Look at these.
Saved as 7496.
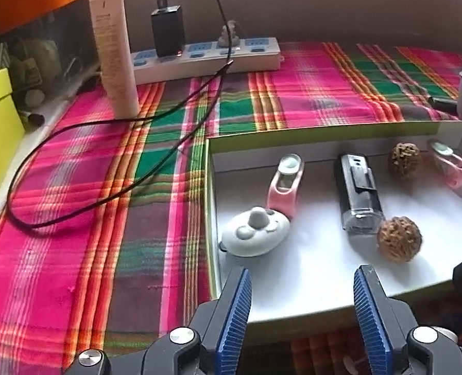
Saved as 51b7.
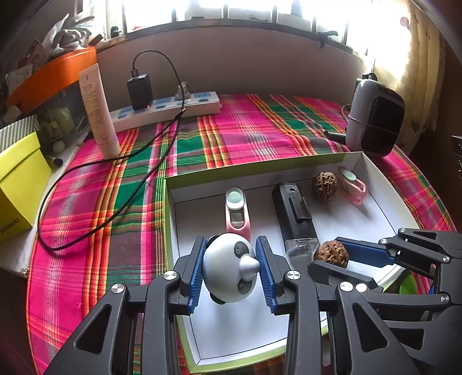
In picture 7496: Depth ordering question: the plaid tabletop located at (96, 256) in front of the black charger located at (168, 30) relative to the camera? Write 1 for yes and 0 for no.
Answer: 1
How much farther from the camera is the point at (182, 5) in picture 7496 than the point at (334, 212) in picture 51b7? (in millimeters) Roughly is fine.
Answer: 344 mm
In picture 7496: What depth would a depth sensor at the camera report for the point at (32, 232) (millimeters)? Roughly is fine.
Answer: approximately 238 mm
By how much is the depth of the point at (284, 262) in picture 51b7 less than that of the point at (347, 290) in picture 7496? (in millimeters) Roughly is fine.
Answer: 83 mm
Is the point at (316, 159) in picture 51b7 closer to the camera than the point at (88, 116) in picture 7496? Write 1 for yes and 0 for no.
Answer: 1
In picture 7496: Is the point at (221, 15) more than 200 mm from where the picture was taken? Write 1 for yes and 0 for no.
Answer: 1
